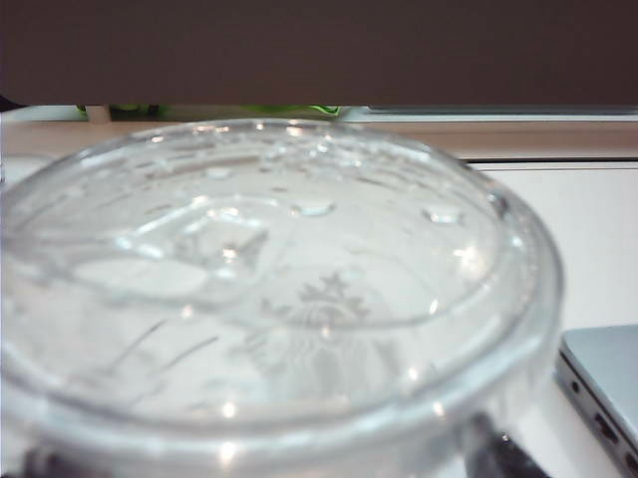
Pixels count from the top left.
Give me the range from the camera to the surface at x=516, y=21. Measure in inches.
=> 19.1 inches
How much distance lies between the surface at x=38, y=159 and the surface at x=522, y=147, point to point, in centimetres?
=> 46.4 centimetres
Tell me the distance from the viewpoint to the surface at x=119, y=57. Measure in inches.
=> 18.6 inches
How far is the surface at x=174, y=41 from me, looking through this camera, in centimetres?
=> 46.8 centimetres
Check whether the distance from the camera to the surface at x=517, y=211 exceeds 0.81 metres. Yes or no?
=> no
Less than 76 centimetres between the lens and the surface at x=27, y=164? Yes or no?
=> yes
